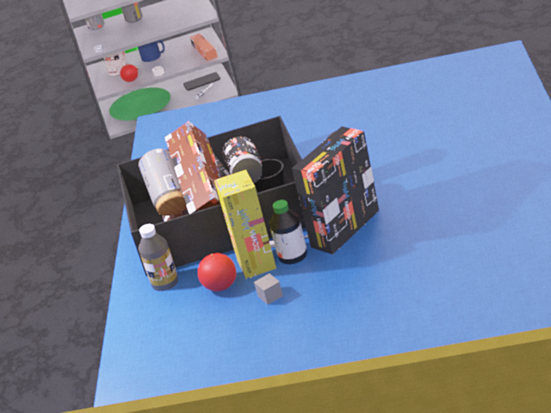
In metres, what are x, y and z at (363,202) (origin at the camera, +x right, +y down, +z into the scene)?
(0.188, -0.008, 2.347)

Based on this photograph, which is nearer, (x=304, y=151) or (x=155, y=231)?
(x=155, y=231)

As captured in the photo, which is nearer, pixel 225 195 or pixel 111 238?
pixel 225 195

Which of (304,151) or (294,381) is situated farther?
(304,151)

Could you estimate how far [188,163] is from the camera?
7.882ft

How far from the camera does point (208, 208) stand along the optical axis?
232.8cm

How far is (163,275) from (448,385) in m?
1.078

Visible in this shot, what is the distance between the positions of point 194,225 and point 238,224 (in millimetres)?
151

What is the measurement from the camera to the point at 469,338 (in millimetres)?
2013

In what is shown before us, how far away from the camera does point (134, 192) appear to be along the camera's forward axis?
2608 mm

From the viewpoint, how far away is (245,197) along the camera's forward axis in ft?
7.209

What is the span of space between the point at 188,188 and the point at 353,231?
0.367 metres

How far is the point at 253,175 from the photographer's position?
7.947 feet

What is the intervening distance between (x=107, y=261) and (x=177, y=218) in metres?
1.272

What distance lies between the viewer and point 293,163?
258.5cm

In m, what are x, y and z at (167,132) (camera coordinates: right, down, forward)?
(-0.284, -0.193, 2.887)

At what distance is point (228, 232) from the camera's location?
7.771ft
